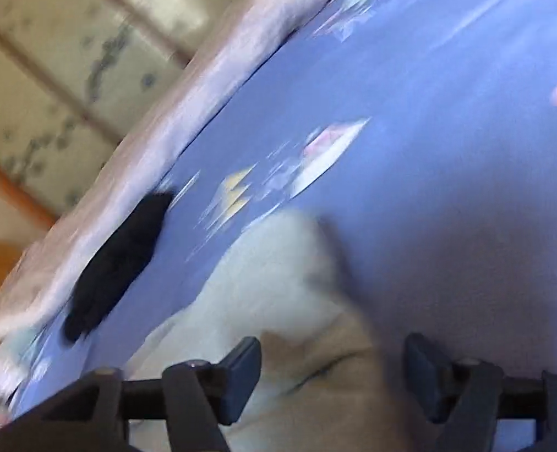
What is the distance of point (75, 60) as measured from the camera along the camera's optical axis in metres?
1.934

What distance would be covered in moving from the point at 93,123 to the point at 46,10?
74.1 cm

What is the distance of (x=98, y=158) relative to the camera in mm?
2231

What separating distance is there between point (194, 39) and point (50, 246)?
1.265 meters

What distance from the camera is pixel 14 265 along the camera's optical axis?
1.702 m

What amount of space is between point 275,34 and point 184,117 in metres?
0.279

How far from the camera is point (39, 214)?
2215 mm

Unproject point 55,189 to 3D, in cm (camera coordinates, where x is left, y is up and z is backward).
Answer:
(137.4, 23.7, -225.0)

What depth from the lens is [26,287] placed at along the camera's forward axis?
1.349 m

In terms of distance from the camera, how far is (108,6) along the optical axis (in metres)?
1.824

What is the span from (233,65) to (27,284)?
1.152 meters

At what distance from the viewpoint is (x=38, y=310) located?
44.55 inches

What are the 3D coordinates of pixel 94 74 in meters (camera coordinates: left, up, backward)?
(1.026, 0.834, -1.998)

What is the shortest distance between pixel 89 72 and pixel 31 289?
1276 millimetres

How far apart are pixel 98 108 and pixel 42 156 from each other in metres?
0.468

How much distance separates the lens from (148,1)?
1.861 m

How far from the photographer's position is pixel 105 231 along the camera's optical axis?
101.4 centimetres

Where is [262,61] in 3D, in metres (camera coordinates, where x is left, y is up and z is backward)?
(0.041, 0.364, -0.861)
